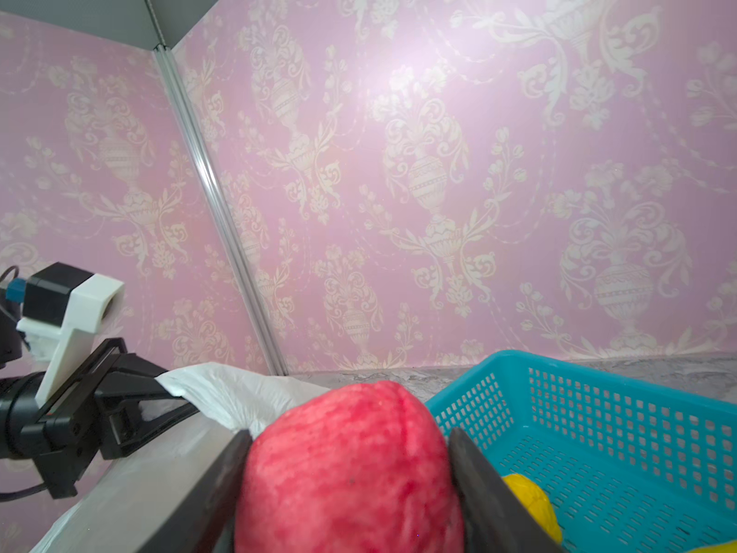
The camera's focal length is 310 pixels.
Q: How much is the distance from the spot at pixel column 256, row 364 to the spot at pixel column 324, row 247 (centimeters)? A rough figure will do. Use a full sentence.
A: The distance from the spot at pixel column 256, row 364 to the spot at pixel column 324, row 247 is 42 centimeters.
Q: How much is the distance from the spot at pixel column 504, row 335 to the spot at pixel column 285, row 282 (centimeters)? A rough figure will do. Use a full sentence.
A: The distance from the spot at pixel column 504, row 335 to the spot at pixel column 285, row 282 is 58 centimeters.
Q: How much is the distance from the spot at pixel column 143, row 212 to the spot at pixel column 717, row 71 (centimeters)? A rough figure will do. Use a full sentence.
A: The distance from the spot at pixel column 143, row 212 to the spot at pixel column 717, row 71 is 107 centimeters.
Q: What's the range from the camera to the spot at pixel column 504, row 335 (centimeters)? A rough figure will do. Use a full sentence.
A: The camera is separated from the spot at pixel column 504, row 335 by 68 centimeters.
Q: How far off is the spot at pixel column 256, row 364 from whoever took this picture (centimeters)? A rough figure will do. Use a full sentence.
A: The distance between the lens and the spot at pixel column 256, row 364 is 94 centimeters.
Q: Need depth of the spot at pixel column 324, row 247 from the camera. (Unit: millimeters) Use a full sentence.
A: The spot at pixel column 324, row 247 appears at a camera distance of 803 millimeters.
